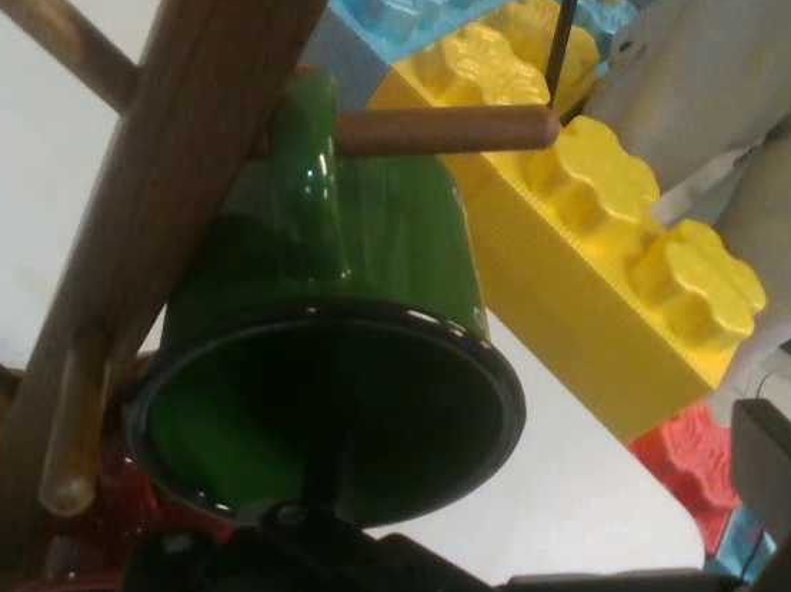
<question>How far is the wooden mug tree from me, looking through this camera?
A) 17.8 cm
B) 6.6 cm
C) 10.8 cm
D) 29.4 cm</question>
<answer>A)</answer>
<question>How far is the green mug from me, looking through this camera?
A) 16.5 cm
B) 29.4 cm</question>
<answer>A)</answer>
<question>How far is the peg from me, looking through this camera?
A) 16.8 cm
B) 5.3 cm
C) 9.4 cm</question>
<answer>A)</answer>
